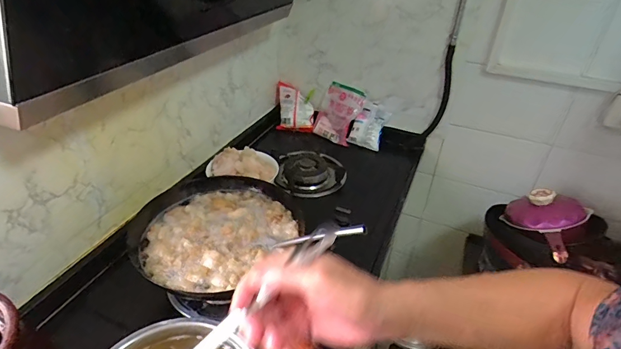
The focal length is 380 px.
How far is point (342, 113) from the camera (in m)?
1.38
